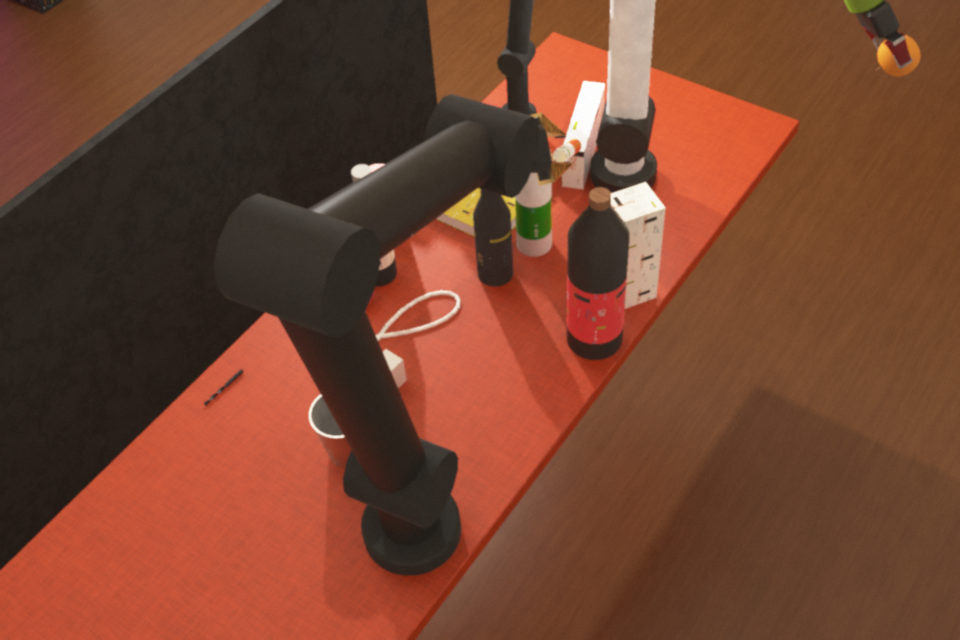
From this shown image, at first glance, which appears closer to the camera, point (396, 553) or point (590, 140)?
point (396, 553)

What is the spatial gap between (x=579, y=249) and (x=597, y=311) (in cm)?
12.3

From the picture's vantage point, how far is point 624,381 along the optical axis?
8.417 feet

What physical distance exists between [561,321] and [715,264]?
1.078 meters

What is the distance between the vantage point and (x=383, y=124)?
254.1 centimetres

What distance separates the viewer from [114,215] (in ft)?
6.403

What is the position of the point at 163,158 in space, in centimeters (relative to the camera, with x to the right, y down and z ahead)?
(-55.9, -28.5, 199.5)

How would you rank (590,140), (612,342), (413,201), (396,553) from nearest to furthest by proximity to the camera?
1. (413,201)
2. (396,553)
3. (612,342)
4. (590,140)

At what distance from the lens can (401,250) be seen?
76.01 inches

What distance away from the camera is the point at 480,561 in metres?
2.293

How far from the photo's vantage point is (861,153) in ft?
9.872

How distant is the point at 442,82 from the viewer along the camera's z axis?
3.296 m

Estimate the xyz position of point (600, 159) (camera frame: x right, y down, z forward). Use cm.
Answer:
(21.3, -28.4, 200.0)

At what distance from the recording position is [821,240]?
2.814 metres

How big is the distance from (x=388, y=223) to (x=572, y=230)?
1.745 ft

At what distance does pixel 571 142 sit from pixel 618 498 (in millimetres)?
954

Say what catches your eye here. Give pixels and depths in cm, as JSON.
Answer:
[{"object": "box", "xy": [643, 240], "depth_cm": 171.2}]

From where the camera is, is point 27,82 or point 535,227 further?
point 27,82
